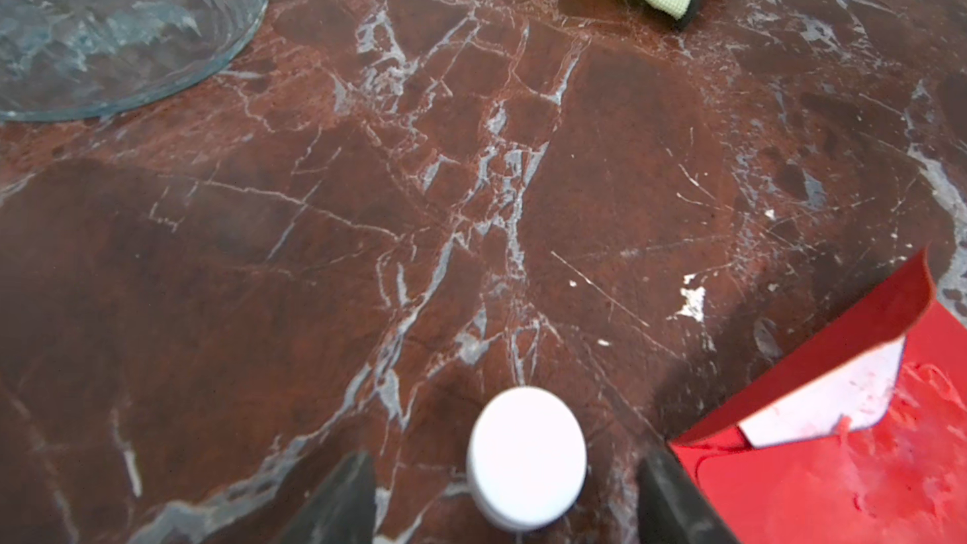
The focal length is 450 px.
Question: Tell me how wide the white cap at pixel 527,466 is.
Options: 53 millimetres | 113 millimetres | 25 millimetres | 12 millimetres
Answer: 25 millimetres

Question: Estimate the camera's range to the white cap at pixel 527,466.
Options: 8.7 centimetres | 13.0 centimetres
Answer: 8.7 centimetres

